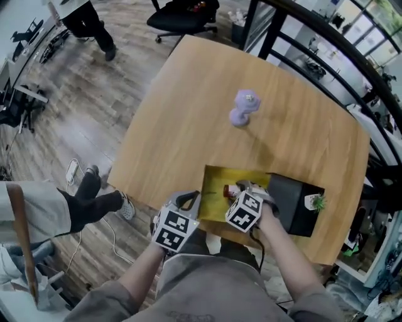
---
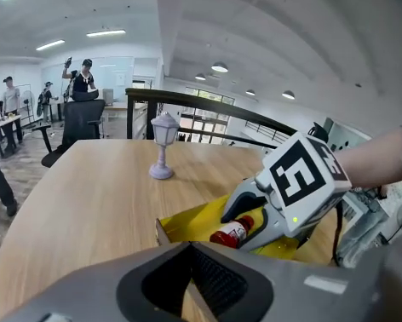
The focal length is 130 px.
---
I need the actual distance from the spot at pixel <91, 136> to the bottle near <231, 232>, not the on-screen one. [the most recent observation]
roughly 162.8 centimetres
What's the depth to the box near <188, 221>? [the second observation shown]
roughly 25.1 centimetres
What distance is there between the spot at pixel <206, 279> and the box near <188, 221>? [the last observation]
roughly 19.2 centimetres
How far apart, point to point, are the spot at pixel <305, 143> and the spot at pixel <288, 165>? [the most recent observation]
roughly 3.0 centimetres
